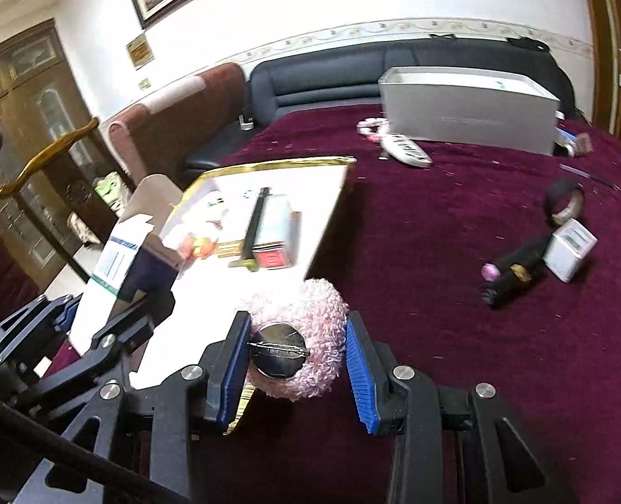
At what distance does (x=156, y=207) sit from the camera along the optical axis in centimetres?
15.8

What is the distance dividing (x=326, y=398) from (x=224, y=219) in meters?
0.239

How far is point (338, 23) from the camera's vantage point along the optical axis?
3.973ft

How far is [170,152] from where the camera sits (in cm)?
120.8

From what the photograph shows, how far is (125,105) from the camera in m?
2.028

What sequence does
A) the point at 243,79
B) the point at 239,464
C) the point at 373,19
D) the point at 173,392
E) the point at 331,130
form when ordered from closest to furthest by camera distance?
the point at 173,392
the point at 239,464
the point at 331,130
the point at 373,19
the point at 243,79

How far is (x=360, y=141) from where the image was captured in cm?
44.9

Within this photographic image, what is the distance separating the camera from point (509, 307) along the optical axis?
18.4 centimetres

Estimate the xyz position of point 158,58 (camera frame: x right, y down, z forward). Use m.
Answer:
(-1.200, -1.561, 1.606)

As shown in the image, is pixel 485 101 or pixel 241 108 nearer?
pixel 485 101

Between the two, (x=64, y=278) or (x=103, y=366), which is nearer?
(x=103, y=366)

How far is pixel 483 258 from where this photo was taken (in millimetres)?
226

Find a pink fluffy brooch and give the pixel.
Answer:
[310,340]

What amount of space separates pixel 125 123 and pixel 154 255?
47.98 inches

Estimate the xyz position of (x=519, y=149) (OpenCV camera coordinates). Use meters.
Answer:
(0.331, -0.158, 0.328)

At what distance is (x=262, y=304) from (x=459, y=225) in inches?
9.14

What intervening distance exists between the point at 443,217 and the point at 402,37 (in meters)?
1.495

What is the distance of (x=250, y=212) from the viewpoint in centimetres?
32.9
